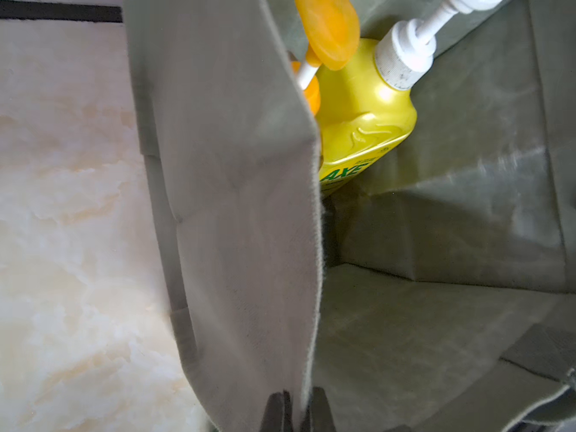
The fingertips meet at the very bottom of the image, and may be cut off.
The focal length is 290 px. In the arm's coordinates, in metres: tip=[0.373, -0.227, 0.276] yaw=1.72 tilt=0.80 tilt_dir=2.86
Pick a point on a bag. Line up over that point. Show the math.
Bag: pixel (461, 307)
Going straight down, the gripper lands at: (201, 348)
Gap right in the image ≈ 0.166 m
Gap up in the image ≈ 0.037 m
Image right, in the arm's axes = (cos(yaw), sin(yaw)) = (cos(1.72), sin(1.72)) = (-0.149, 0.989)
Image up, in the arm's axes = (-sin(yaw), cos(yaw)) = (-0.989, -0.149)
Move = gap right × image right + gap up × image up = 0.166 × (-0.149, 0.989) + 0.037 × (-0.989, -0.149) = (-0.061, 0.159) m
New position = tip + move = (0.373, -0.227) + (-0.061, 0.159) = (0.312, -0.068) m
Distance to move = √((-0.061)² + 0.159²) = 0.170 m
Lined up before the move (within 0.02 m)? 0.170 ≥ 0.02, so no
